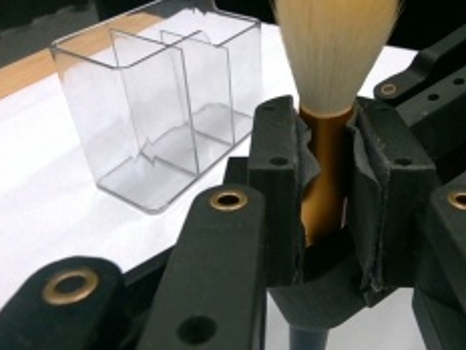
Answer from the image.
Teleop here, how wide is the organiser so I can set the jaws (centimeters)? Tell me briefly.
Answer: Side to side, the width of the organiser is about 12.9 centimeters.
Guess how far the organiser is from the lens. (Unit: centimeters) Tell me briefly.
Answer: Looking through the camera, the organiser is about 23.4 centimeters away.
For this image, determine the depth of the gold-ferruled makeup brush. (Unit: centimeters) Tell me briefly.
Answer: From where the picture was taken, the gold-ferruled makeup brush is about 8.6 centimeters away.
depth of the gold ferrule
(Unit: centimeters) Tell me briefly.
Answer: The gold ferrule appears at a camera distance of 10.0 centimeters.
